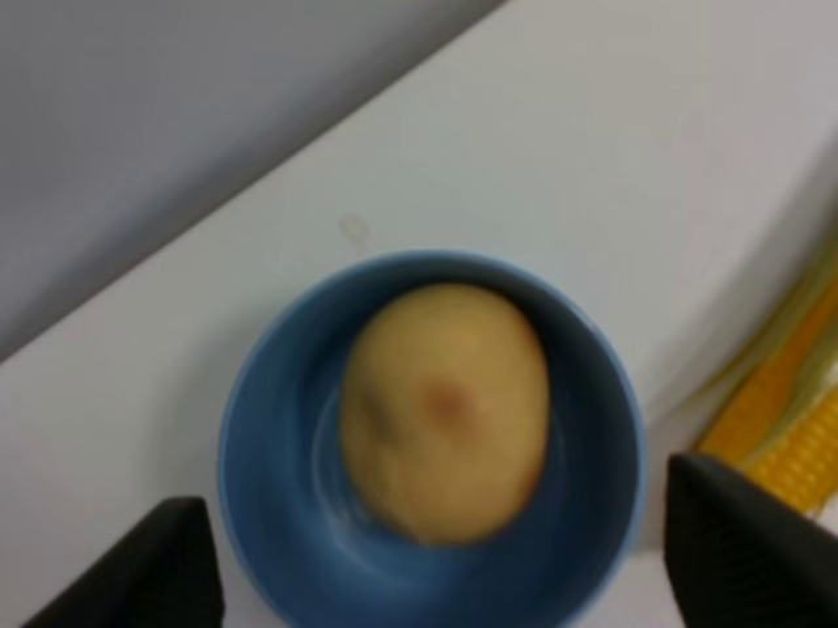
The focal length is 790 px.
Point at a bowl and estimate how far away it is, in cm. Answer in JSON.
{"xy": [330, 569], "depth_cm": 23.4}
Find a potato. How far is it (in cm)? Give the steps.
Location: (447, 393)
Edges: (444, 284), (444, 543)
Apparent span = 543 - 284 = 259 px
Physical span: about 6.9 cm
Depth = focal length * physical span / apparent span = 790 * 6.9 / 259 = 21.0 cm
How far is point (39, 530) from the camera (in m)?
0.265
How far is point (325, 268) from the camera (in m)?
0.282
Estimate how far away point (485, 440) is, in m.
0.198
